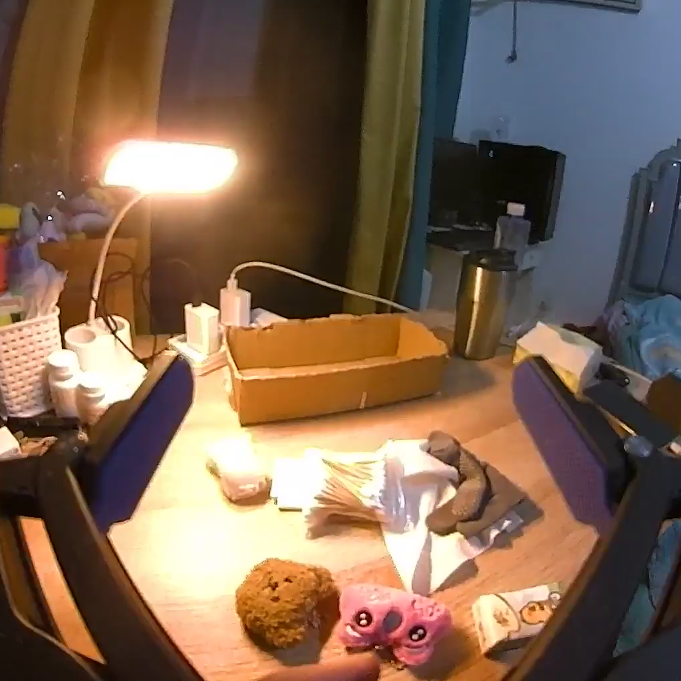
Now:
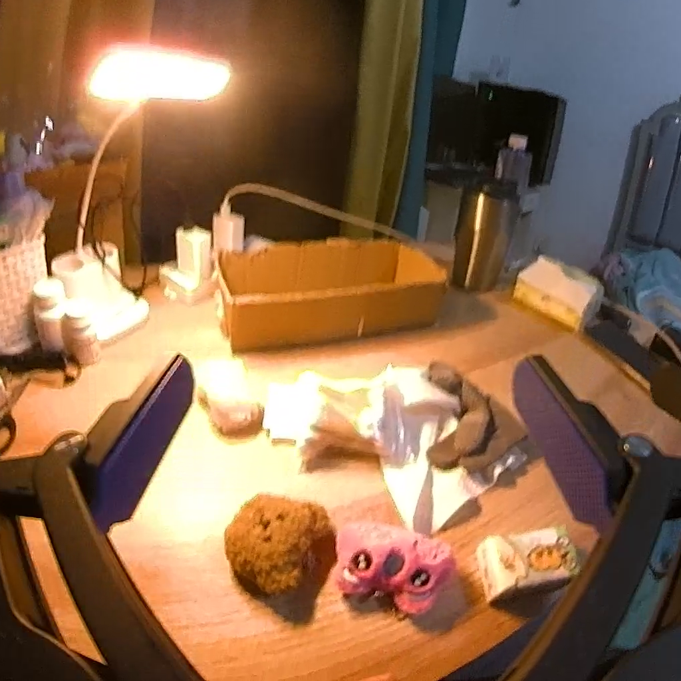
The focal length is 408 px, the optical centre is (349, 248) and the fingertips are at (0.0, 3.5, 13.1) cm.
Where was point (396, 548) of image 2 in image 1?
[395, 606]
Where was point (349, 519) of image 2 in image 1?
[352, 581]
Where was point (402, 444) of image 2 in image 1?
[402, 512]
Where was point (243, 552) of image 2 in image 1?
[253, 611]
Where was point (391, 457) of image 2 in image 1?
[392, 524]
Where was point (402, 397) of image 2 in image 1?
[402, 468]
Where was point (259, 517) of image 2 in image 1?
[267, 580]
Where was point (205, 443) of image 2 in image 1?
[216, 510]
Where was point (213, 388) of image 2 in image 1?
[222, 460]
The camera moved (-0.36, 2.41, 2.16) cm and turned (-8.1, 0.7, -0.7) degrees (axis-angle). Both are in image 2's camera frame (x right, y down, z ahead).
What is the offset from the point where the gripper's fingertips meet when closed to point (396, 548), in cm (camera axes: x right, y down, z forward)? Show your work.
Match in image 1: (395, 606)
Lens distortion: too large to triangulate
Estimated depth: about 19.5 cm
Right of the camera: about 2.8 cm
Down from the camera: about 18.0 cm
From the fingertips = (right, down, depth) - fingertips = (2.8, 18.0, 19.5) - (0.0, 3.5, 13.1) = (2.8, 14.5, 6.4) cm
Between the fingers? no
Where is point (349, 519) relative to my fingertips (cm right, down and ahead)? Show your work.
Match in image 1: (352, 581)
Lens distortion: too large to triangulate
Estimated depth: about 24.3 cm
Right of the camera: about 0.0 cm
Down from the camera: about 19.3 cm
From the fingertips = (right, down, depth) - fingertips = (0.0, 19.3, 24.3) - (0.0, 3.5, 13.1) = (0.0, 15.8, 11.2) cm
Between the fingers? no
